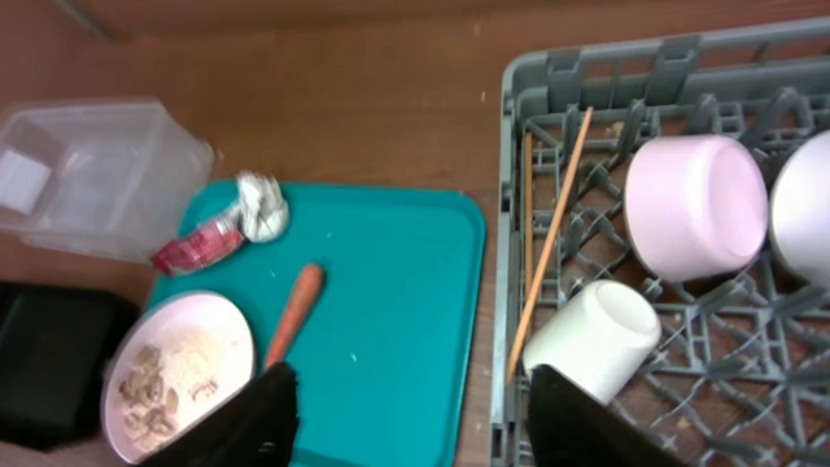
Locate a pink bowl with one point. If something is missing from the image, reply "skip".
(x=694, y=209)
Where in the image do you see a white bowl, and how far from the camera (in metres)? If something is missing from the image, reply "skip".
(x=804, y=209), 0.29 m
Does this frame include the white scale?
no
